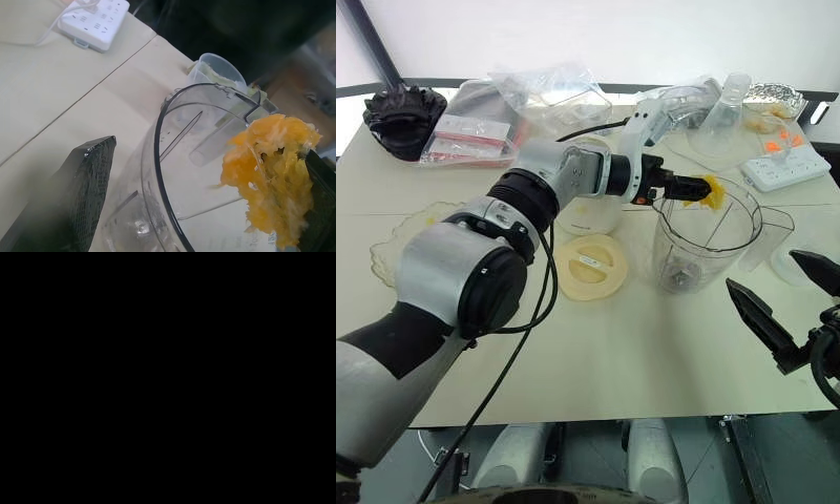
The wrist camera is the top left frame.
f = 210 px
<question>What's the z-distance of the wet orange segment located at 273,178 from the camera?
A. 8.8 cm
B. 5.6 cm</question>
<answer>A. 8.8 cm</answer>
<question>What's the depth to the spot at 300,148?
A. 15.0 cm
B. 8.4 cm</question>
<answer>B. 8.4 cm</answer>
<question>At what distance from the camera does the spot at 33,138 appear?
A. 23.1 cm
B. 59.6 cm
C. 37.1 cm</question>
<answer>A. 23.1 cm</answer>
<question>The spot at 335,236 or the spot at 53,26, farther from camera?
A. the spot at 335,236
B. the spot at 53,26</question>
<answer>B. the spot at 53,26</answer>
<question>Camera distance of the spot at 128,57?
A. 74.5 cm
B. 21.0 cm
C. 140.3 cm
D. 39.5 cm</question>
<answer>D. 39.5 cm</answer>
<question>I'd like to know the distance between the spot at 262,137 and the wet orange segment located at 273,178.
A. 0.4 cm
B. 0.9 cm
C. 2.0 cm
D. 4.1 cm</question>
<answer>C. 2.0 cm</answer>
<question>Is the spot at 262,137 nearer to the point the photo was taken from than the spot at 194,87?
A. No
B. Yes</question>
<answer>B. Yes</answer>
